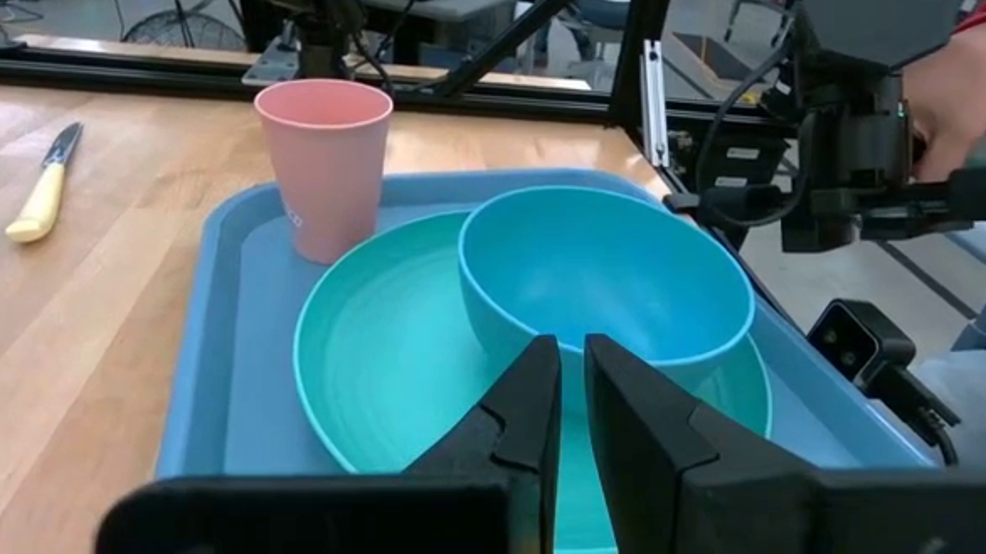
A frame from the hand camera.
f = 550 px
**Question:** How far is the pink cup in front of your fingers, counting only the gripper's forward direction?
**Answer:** 22.9 cm

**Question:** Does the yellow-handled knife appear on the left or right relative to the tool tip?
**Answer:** left

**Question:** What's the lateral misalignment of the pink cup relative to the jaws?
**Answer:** left 12.0 cm

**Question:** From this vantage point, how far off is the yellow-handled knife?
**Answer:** 36.8 cm

